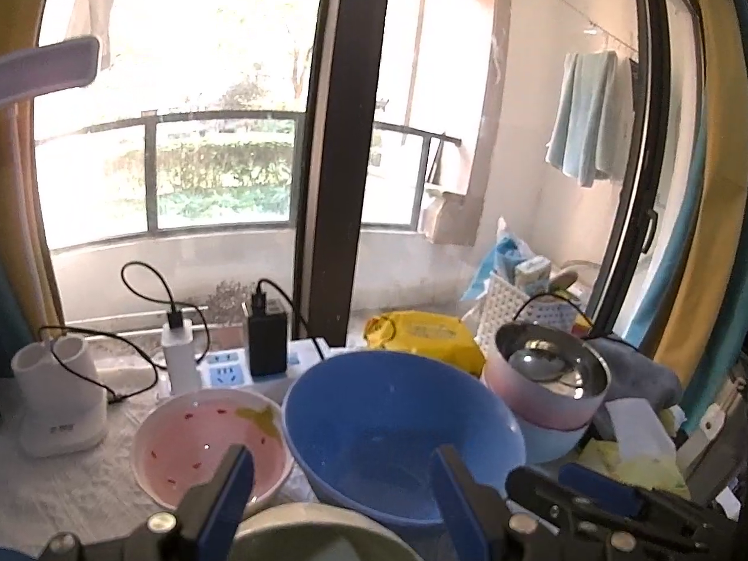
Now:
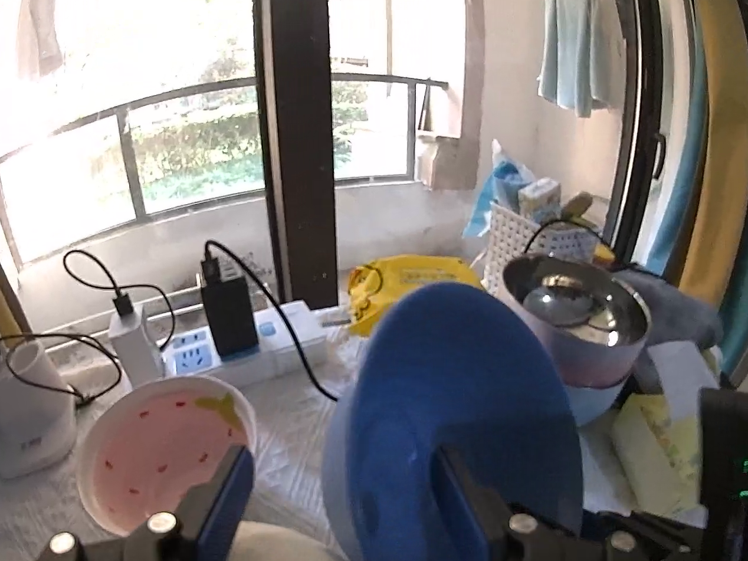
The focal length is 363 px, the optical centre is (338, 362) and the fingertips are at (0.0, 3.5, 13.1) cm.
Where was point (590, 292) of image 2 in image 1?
[563, 356]
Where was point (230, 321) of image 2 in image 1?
[266, 348]
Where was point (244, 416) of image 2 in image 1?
[281, 428]
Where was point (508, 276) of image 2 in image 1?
[499, 338]
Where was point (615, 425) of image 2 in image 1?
[577, 462]
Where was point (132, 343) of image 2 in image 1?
[181, 354]
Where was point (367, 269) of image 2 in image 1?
[383, 319]
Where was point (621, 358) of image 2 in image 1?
[583, 408]
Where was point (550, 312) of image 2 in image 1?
[529, 369]
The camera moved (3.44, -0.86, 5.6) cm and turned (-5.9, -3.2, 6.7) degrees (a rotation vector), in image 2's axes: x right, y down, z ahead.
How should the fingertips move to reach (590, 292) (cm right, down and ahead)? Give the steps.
Match in image 1: (563, 356)
Lens distortion: too large to triangulate
Depth ≈ 22.5 cm
Right of the camera ≈ 19.2 cm
Down from the camera ≈ -5.3 cm
Offset = (right, down, depth) - fingertips = (19.2, -5.3, 22.5) - (0.0, 3.5, 13.1) = (19.2, -8.8, 9.4) cm
Between the fingers? no
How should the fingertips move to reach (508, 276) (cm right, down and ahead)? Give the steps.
Match in image 1: (499, 338)
Lens distortion: too large to triangulate
Depth ≈ 23.0 cm
Right of the camera ≈ 11.9 cm
Down from the camera ≈ -6.0 cm
Offset = (right, down, depth) - fingertips = (11.9, -6.0, 23.0) - (0.0, 3.5, 13.1) = (11.9, -9.5, 9.9) cm
Between the fingers? no
